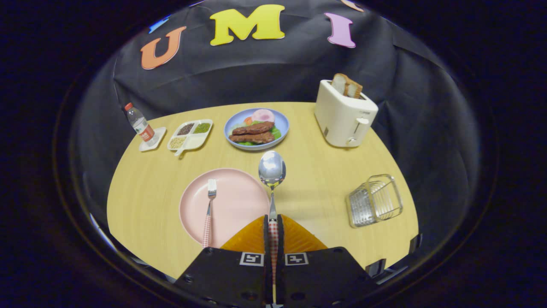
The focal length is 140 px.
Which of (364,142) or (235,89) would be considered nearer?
(364,142)

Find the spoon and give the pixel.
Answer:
[272, 171]

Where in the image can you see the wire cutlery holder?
(375, 200)

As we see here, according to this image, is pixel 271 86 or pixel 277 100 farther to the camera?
pixel 277 100

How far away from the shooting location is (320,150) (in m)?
0.40

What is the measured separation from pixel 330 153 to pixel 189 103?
0.73 meters

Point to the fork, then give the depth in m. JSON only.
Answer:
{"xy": [209, 209], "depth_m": 0.250}

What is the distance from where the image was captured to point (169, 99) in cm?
50.9

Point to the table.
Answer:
[141, 188]

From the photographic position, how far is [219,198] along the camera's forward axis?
278 mm

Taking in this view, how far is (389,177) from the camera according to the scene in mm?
209

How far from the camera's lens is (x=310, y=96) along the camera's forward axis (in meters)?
0.65

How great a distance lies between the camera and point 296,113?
526mm

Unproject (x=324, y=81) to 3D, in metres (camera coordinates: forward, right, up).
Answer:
(0.382, 0.163, 0.293)

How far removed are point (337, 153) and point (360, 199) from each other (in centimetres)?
19.2

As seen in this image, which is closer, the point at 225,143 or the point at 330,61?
the point at 225,143

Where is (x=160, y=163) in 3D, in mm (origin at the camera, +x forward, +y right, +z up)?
(338, -392, -26)

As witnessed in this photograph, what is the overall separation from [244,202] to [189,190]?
0.13 metres

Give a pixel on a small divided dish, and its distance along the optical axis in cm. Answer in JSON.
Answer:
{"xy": [190, 134], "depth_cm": 40.0}

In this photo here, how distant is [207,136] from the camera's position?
42.7 cm

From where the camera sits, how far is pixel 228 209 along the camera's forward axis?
262 mm

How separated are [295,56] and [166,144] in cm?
69.7

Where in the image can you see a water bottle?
[140,124]
